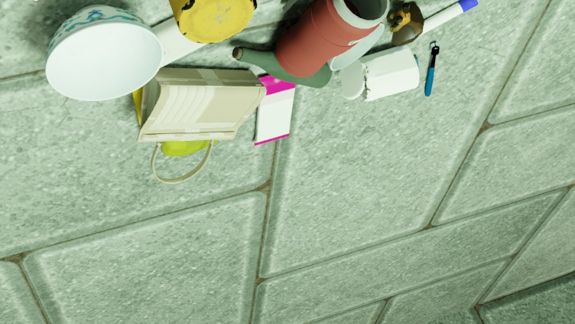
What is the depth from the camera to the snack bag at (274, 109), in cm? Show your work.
Edge pixels: (269, 74), (264, 143)
Actual span across the view ≈ 11.8 cm
Apparent span = √((269 - 264)² + (143 - 74)²) = 69 px
Focal length ≈ 700 px
Depth = focal length × actual span / apparent span = 700 × 11.8 / 69 = 119.7 cm
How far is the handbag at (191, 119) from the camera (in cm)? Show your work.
Edge pixels: (133, 96), (265, 96)
Actual span across the view ≈ 20.1 cm
Apparent span = 265 - 133 = 132 px
Depth = focal length × actual span / apparent span = 700 × 20.1 / 132 = 106.6 cm
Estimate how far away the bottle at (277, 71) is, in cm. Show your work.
Edge pixels: (232, 54), (331, 76)
Actual span across the view ≈ 15.6 cm
Apparent span = √((331 - 232)² + (76 - 54)²) = 101 px
Depth = focal length × actual span / apparent span = 700 × 15.6 / 101 = 108.1 cm
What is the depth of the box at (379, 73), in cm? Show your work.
Edge pixels: (341, 86), (418, 64)
Actual span across the view ≈ 13.4 cm
Apparent span = √((418 - 341)² + (86 - 64)²) = 80 px
Depth = focal length × actual span / apparent span = 700 × 13.4 / 80 = 117.2 cm
